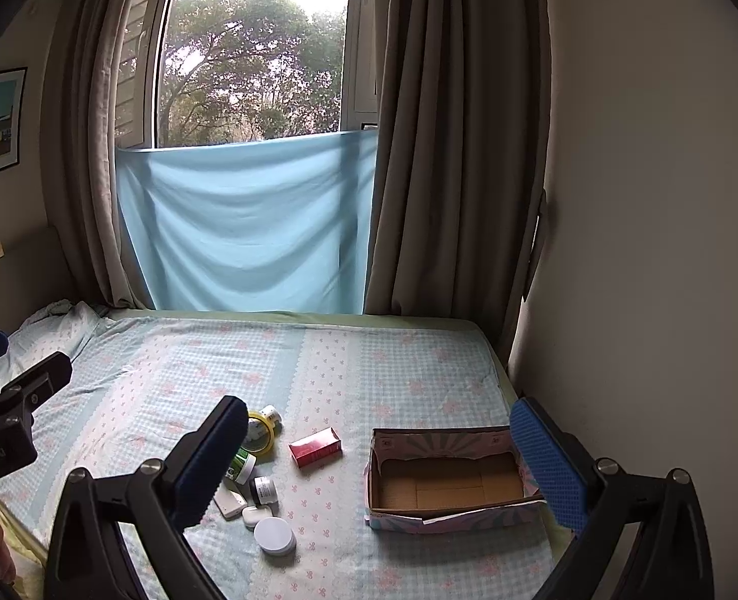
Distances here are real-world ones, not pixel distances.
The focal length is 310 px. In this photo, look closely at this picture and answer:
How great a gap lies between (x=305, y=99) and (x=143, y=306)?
1.16 meters

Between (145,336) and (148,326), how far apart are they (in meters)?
0.07

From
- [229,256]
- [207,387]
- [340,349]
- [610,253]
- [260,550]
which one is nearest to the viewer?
[260,550]

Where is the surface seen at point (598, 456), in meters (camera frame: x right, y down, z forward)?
(0.559, 0.377, 0.526)

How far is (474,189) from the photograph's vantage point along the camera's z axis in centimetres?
91.0

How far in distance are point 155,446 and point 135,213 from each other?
1094mm

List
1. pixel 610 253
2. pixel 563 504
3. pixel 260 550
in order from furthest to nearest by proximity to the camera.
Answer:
pixel 610 253 > pixel 260 550 > pixel 563 504

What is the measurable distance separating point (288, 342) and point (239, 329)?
0.20m

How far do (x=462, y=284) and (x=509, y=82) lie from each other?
0.73 meters

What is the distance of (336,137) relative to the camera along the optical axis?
1.02 metres

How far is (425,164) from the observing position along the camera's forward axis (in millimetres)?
857

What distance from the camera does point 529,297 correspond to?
1.00 metres

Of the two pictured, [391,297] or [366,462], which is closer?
[366,462]

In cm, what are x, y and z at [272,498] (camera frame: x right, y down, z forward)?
(-18.5, 37.0, 47.4)

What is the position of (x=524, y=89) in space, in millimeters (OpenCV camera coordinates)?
(474, -662, 707)

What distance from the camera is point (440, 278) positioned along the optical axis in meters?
1.06

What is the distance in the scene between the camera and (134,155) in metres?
0.98

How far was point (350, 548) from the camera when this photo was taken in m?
0.41

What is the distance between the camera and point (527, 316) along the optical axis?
1009 mm

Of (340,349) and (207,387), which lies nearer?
(207,387)

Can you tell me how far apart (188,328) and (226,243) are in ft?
1.36

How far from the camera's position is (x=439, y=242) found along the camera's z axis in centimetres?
100.5

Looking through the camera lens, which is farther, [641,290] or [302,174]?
[302,174]
